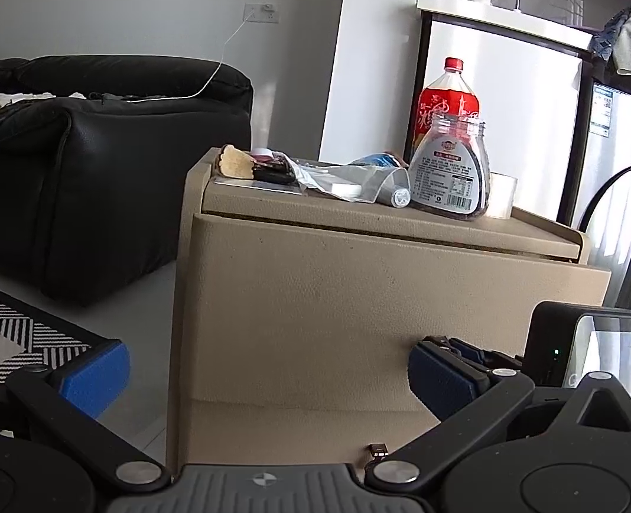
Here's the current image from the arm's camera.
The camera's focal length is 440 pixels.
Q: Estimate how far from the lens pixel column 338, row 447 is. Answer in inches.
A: 17.1 in.
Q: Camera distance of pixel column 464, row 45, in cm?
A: 107.2 cm.
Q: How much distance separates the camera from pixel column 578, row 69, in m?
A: 1.002 m.
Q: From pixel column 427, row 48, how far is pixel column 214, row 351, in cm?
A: 107.0 cm.
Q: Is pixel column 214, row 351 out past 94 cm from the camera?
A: No.
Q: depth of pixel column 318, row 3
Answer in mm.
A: 1664 mm.
